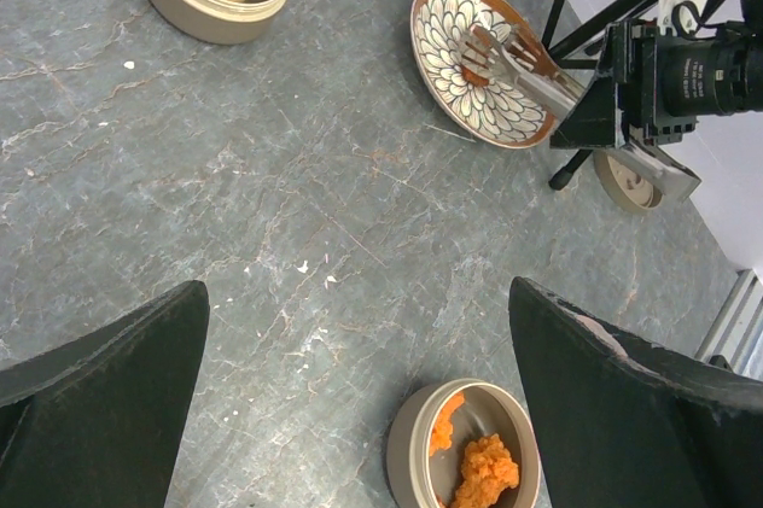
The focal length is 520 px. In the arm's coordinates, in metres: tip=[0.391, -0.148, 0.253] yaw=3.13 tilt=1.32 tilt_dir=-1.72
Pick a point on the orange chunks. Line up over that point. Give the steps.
Orange chunks: at (483, 472)
Where the gripper would land: (195, 380)
Gap right in the image: about 0.219 m
Gap up in the image: about -0.060 m
Image right, in the arm's axes = (cos(yaw), sin(yaw)) = (cos(3.13), sin(3.13)) = (-1.000, 0.012)
Image up, in the arm's axes = (-sin(yaw), cos(yaw)) = (-0.012, -1.000)
Move = gap right * image right + gap up * image up = 0.219 * (-1.000, 0.012) + (-0.060) * (-0.012, -1.000) = (-0.218, 0.063) m
Target = tip + move = (0.391, -0.148) + (-0.218, 0.063) = (0.173, -0.085) m
Length of the move = sqrt((-0.218)^2 + 0.063^2) = 0.227 m
Lined up already (within 0.02 m)? 0.227 >= 0.02, so no
